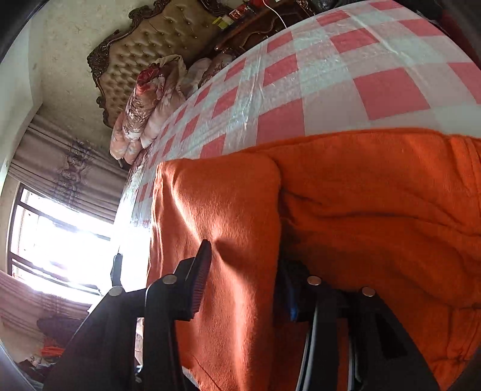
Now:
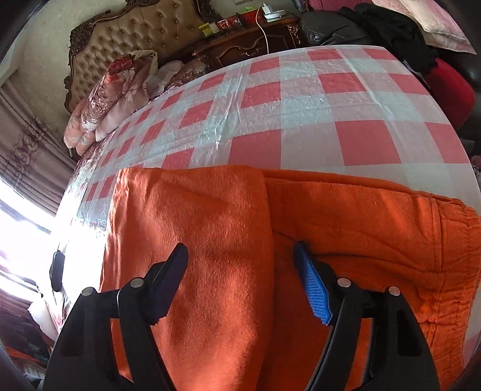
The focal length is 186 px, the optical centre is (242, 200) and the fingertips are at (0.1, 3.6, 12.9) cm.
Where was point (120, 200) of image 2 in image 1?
[158, 192]
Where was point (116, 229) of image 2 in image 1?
[157, 218]
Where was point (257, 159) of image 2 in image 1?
[283, 131]
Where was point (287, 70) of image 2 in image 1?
[300, 41]
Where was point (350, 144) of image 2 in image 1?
[372, 97]
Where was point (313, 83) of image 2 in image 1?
[326, 47]
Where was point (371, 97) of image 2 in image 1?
[386, 47]
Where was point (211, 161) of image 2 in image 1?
[241, 142]
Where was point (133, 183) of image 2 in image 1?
[165, 173]
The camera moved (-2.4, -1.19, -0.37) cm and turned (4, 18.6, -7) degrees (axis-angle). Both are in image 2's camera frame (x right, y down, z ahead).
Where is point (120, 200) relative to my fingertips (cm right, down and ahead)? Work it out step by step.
In image 1: (158, 192)
Lens distortion: too large to triangulate
Estimated depth ≈ 17.0 cm
Right of the camera ≈ -13.2 cm
Down from the camera ≈ 0.1 cm
Offset = (right, down, depth) − fingertips = (-13.2, 0.1, 17.0) − (0.1, 3.6, 12.9) = (-13.3, -3.5, 4.1) cm
Between the fingers? no
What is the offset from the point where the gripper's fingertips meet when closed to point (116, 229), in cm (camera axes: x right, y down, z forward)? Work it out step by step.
In image 1: (157, 218)
Lens distortion: too large to triangulate
Estimated depth ≈ 15.8 cm
Right of the camera ≈ -12.9 cm
Down from the camera ≈ 3.0 cm
Offset = (right, down, depth) − fingertips = (-12.9, 3.0, 15.8) − (0.1, 3.6, 12.9) = (-13.0, -0.6, 2.9) cm
Between the fingers? no
